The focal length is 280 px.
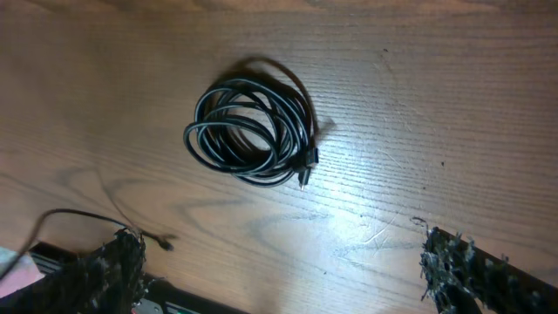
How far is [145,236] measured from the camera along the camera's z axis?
39.7 centimetres

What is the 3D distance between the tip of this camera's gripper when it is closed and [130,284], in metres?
0.047

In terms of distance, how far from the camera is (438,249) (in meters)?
0.086

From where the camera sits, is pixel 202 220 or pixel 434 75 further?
pixel 202 220

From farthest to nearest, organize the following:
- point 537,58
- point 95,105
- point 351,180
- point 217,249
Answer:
1. point 217,249
2. point 95,105
3. point 351,180
4. point 537,58

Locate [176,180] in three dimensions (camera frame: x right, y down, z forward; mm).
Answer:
(-114, 29, 325)

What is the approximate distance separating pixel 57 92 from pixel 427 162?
1.290 feet

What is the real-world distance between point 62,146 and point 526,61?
0.478 meters

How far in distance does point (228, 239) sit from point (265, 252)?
0.047 m

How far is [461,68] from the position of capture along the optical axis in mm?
185

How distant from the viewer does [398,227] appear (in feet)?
0.835

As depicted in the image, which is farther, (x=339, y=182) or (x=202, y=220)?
(x=202, y=220)

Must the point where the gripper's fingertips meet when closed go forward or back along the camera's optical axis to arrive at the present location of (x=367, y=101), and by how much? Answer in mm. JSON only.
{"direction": "forward", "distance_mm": 120}

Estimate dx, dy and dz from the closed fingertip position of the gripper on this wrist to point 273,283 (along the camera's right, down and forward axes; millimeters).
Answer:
(-3, 124, 255)

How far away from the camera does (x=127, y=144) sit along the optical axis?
324 mm

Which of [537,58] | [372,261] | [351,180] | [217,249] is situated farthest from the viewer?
[217,249]

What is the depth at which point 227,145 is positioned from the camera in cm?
26.8

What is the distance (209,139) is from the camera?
0.260 metres

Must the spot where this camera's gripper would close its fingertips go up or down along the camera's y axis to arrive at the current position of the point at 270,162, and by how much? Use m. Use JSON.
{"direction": "up", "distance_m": 0.029}

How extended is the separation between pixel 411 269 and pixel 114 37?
14.11 inches

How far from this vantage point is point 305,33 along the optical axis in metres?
0.208

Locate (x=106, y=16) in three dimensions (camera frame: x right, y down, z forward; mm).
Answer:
(-155, -128, 257)

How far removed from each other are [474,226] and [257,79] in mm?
213

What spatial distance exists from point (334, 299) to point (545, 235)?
0.676 feet

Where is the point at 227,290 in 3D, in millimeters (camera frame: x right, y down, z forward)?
(-66, 185, 388)

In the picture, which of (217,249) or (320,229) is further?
(217,249)

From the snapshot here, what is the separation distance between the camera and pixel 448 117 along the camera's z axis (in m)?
0.201
